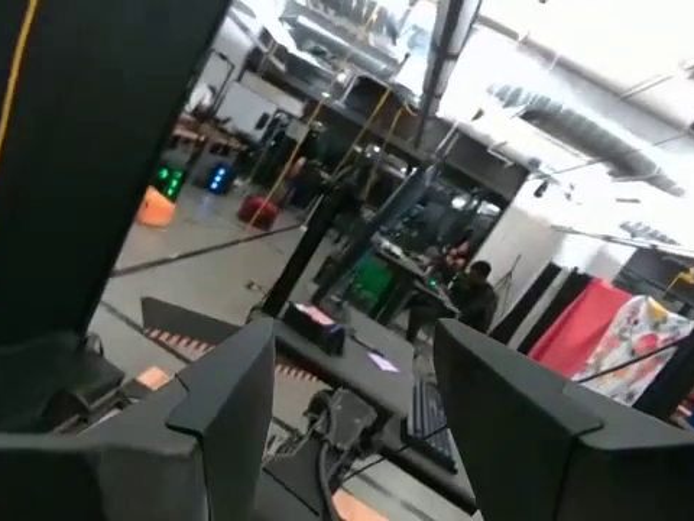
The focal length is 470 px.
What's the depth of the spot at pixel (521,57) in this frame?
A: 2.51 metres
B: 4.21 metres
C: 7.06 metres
B
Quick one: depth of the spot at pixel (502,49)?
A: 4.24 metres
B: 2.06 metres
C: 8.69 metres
A
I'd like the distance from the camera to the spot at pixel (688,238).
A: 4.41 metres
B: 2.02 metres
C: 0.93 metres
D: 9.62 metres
A
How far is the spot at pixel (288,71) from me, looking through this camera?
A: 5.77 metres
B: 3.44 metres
A
